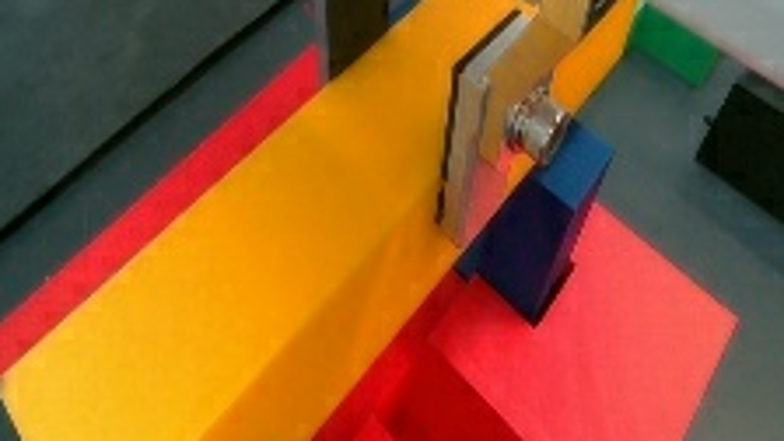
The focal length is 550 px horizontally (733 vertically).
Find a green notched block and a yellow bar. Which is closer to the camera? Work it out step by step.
Green notched block: at (656, 36), depth ≈ 37.8 cm
Yellow bar: at (155, 414), depth ≈ 9.9 cm
Comparison: 9.9 < 37.8
Closer to the camera: yellow bar
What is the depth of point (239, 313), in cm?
11.0
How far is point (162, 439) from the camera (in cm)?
9.7
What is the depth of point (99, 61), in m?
0.334
